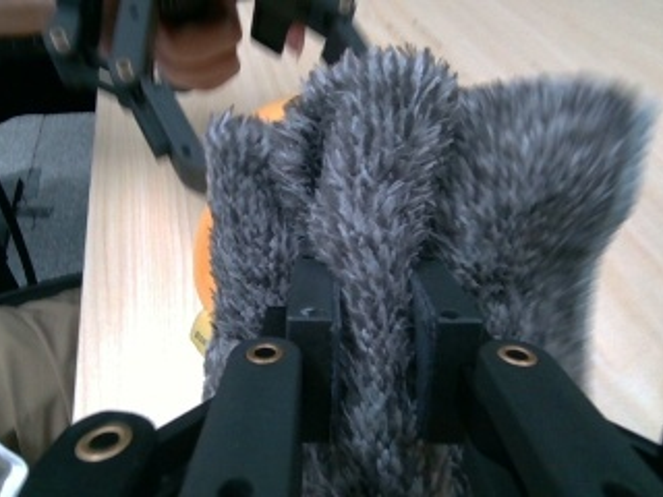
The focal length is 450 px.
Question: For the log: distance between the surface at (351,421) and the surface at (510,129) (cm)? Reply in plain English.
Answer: In the real scene, the surface at (351,421) and the surface at (510,129) are separated by 6.5 centimeters, point to point.

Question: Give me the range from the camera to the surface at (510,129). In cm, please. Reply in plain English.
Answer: Along the camera's viewing axis, the surface at (510,129) is 9.2 centimeters out.

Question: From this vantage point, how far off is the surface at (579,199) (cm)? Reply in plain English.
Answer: The z-distance from the camera to the surface at (579,199) is 9.1 centimeters.

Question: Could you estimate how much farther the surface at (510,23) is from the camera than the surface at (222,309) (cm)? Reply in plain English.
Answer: Behind the surface at (222,309), at a greater camera distance, sits the surface at (510,23), by 31.3 centimeters.

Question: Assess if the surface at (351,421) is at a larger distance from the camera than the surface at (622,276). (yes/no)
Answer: no

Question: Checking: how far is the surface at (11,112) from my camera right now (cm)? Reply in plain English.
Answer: The depth of the surface at (11,112) is 118.2 centimeters.

